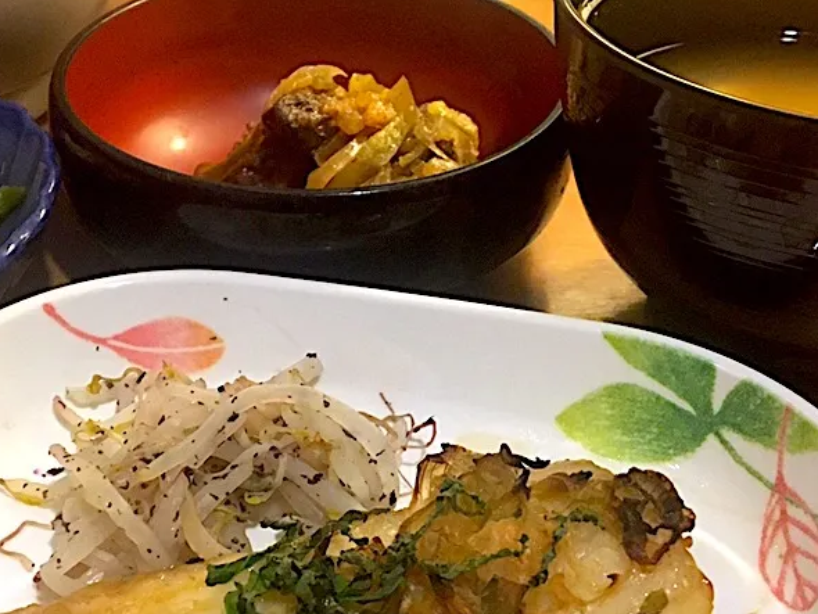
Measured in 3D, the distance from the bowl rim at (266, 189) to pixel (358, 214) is 0.8 inches.
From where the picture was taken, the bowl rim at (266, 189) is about 15.5 inches away.
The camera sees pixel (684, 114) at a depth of 14.1 inches.
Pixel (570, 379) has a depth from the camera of 15.2 inches.
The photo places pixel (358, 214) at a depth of 15.3 inches.
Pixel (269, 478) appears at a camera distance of 14.7 inches.
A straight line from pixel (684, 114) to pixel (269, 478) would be 4.4 inches long.
